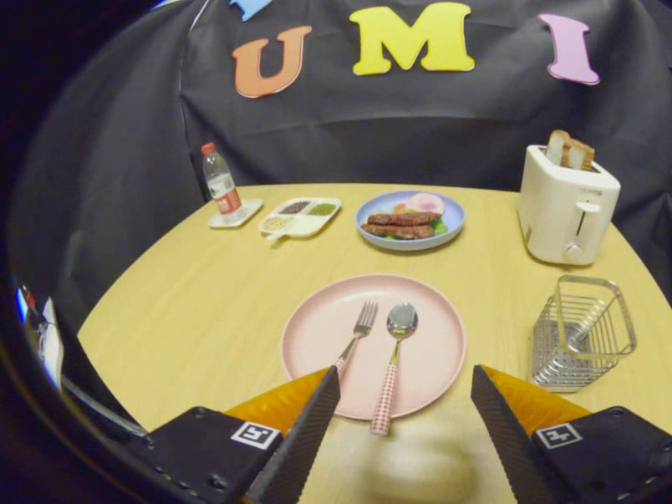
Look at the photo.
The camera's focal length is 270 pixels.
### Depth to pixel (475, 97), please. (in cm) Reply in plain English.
The distance between the lens and pixel (475, 97) is 53.0 centimetres.

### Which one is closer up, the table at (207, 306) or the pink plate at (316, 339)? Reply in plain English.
Weighing the table at (207, 306) against the pink plate at (316, 339) for camera distance, the nearer is the pink plate.

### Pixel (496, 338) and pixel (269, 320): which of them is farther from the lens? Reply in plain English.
As for pixel (496, 338) and pixel (269, 320), the farther away is pixel (269, 320).

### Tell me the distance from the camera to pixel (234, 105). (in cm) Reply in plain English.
Pixel (234, 105) appears at a camera distance of 79.8 centimetres.

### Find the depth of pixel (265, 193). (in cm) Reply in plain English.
Judging by eye, pixel (265, 193) is 78.3 centimetres from the camera.

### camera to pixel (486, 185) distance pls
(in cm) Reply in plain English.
The image puts pixel (486, 185) at a depth of 66.5 centimetres.

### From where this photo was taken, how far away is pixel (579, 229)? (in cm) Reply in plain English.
The depth of pixel (579, 229) is 25.3 centimetres.

